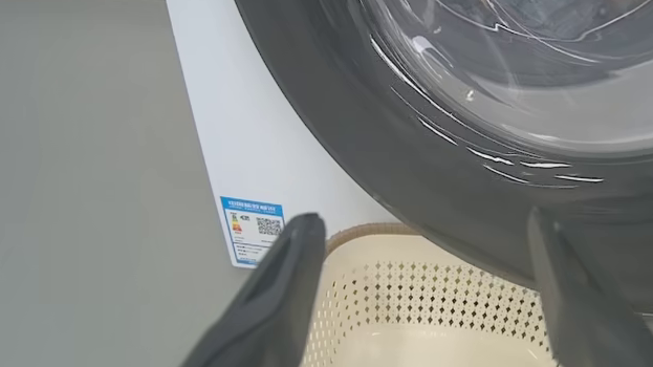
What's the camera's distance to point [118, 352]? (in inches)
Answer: 23.1 inches
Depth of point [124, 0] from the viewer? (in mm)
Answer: 1215 millimeters
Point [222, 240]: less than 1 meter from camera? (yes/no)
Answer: Yes
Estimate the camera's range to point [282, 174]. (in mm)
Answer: 523 millimeters
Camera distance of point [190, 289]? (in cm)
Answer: 64.1 centimeters
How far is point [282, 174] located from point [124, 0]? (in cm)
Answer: 89.5 centimeters
